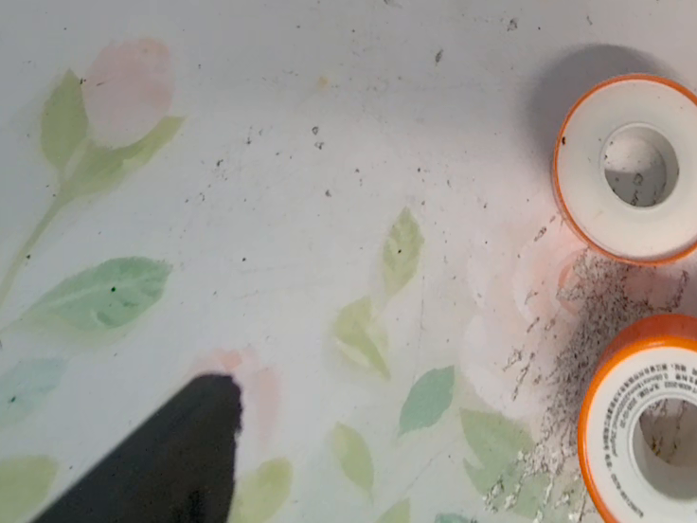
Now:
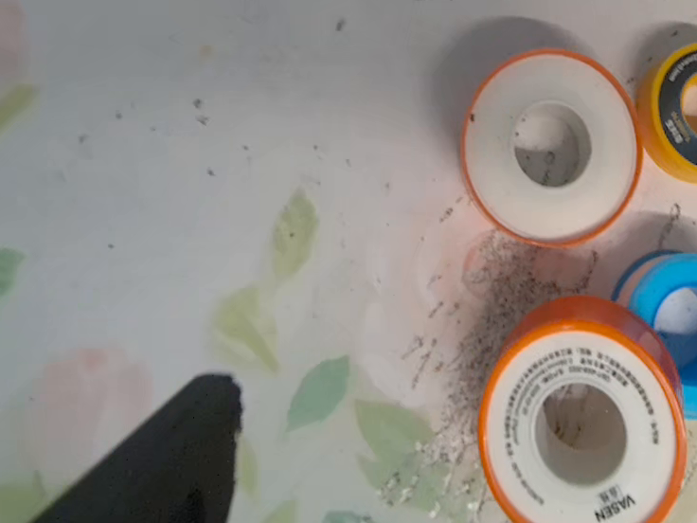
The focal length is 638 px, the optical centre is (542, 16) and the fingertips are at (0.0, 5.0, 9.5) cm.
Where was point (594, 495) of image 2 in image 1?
[693, 511]
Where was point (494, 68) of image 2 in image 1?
[583, 94]
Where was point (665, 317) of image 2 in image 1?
out of view
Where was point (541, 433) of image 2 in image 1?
[638, 447]
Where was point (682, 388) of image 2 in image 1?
out of view
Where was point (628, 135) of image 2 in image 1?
out of view
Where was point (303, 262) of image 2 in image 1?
[410, 277]
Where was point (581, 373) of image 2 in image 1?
[676, 388]
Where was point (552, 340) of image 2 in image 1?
[646, 356]
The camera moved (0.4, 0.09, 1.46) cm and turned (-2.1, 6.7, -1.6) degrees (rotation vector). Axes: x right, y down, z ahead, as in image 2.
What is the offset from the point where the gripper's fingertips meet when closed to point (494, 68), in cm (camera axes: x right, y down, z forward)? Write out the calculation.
Match in image 1: (583, 94)
Lens distortion: small
Without the rotation = (583, 94) rotated by (2.1, -6.7, 1.6) degrees = (506, 70)
Disparity in x = 506 − 494 = 12 px
Pixels from centre = 506 − 542 = -36 px
Depth = (focal length × move right − pixels from centre × move ahead) / disparity = (638 × 0.4 − (-36) × 1.46) / 12 = (255.2 − (-52.56)) / 12 = 307.76 / 12 = 25.6 cm
Right of the camera = (x − centre x) × depth / focal length = (494 − 542) × 25.6 / 638 = -1.9 cm
Down from the camera = (y − centre y) × depth / focal length = (68 − 16) × 25.6 / 638 = 2.1 cm
From the fingertips = (right, down, depth) − fingertips = (-1.9, 2.1, 25.6) − (0.0, 5.0, 9.5) = (-1.9, -2.9, 16.1) cm
Between the fingers? no
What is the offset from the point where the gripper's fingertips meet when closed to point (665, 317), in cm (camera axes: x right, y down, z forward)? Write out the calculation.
Match in image 1: out of view, so can't triangulate
Estimated depth ≈ 26.6 cm
Right of the camera ≈ 5.1 cm
Down from the camera ≈ 11.7 cm
From the fingertips = (right, down, depth) − fingertips = (5.1, 11.7, 26.6) − (0.0, 5.0, 9.5) = (5.1, 6.7, 17.1) cm
Between the fingers? no
